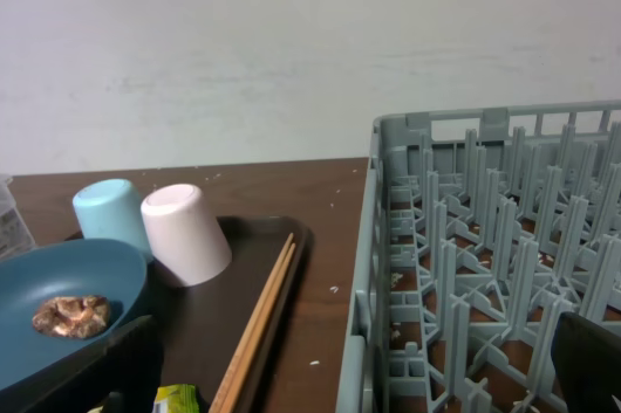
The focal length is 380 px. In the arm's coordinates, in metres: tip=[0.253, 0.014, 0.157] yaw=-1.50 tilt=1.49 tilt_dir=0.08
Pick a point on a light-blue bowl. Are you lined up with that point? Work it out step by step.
Light-blue bowl: pixel (80, 267)
Going straight down, the gripper lands: below the image
Offset right in the image ~ -0.291 m
Offset up in the image ~ 0.228 m
Image right, in the arm's axes = (cos(yaw), sin(yaw)) = (cos(-1.50), sin(-1.50)) = (0.071, -0.997)
Image up, in the arm's axes = (-sin(yaw), cos(yaw)) = (0.997, 0.071)
Move = offset right * image right + offset up * image up = -0.291 * (0.071, -0.997) + 0.228 * (0.997, 0.071) = (0.207, 0.306) m
New position = tip + move = (0.253, 0.014) + (0.207, 0.306) = (0.460, 0.320) m
Distance to move = sqrt(0.207**2 + 0.306**2) = 0.369 m
Lined up (within 0.02 m)? 0.369 >= 0.02, so no
